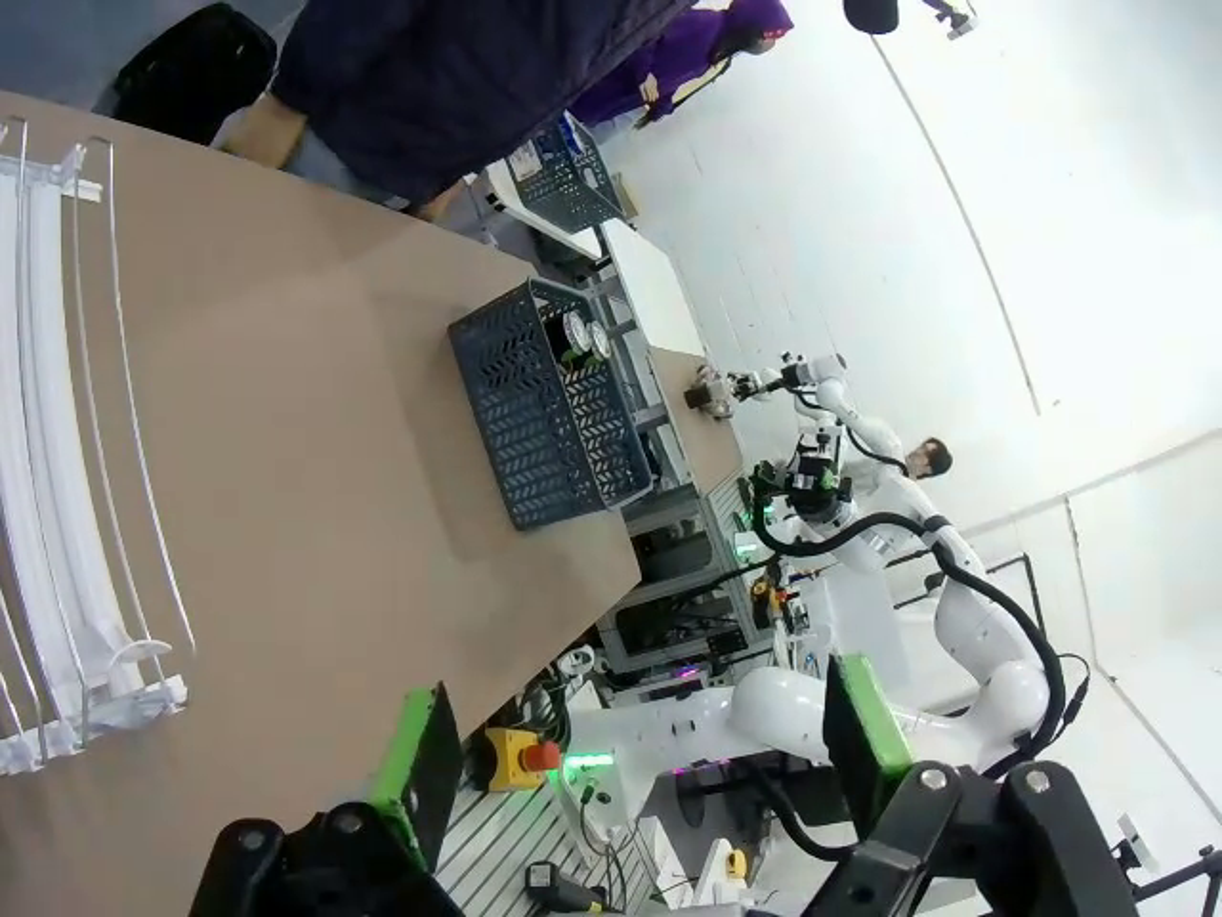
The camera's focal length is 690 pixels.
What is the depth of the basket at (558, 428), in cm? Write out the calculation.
Physical size ≈ 27.6 cm
Edge pixels: (509, 293), (587, 513)
Size in pixels = √((587 - 509)² + (513 - 293)²) = 233 px
Depth = focal length × physical size / size in pixels = 690 × 27.6 / 233 = 81.7 cm
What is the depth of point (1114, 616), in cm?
339.3
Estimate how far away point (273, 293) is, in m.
0.559
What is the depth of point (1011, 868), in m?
0.083
